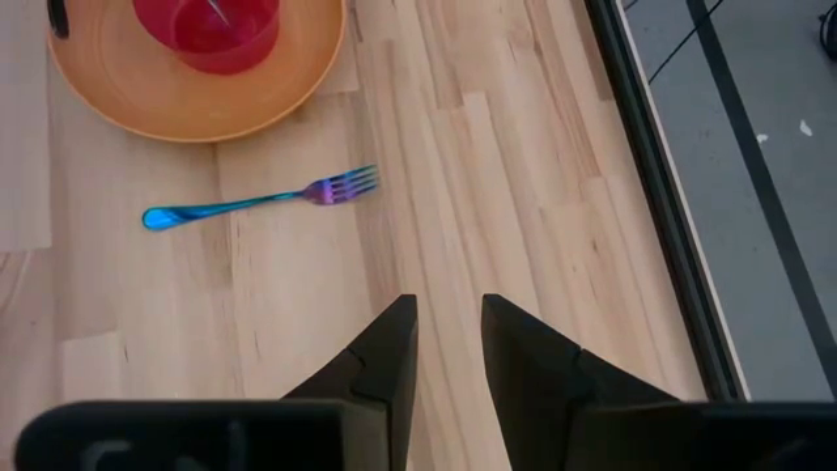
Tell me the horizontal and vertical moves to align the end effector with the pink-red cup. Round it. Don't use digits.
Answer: Left by seven inches / up by three inches.
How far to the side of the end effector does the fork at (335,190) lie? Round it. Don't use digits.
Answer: Left by three inches.
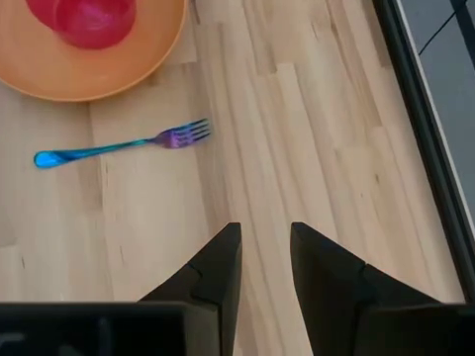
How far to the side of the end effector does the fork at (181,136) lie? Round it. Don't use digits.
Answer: Left by three inches.
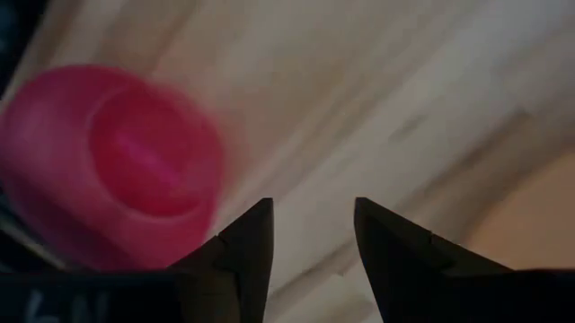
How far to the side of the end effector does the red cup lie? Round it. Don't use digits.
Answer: Left by five inches.
